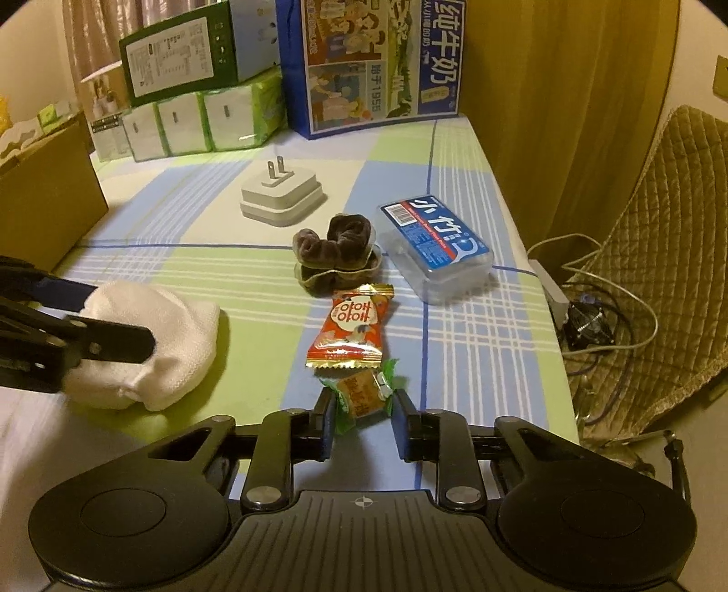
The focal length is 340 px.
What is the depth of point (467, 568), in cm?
3.9
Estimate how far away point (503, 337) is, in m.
0.21
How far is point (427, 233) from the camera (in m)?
0.23
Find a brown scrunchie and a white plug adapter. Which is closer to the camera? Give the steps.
Brown scrunchie: at (337, 251), depth ≈ 22.0 cm
White plug adapter: at (282, 196), depth ≈ 27.1 cm
Comparison: 22.0 < 27.1
Closer to the camera: brown scrunchie
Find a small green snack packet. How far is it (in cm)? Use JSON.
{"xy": [364, 399], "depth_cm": 14.4}
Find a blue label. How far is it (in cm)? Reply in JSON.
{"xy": [437, 246], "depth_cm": 21.8}
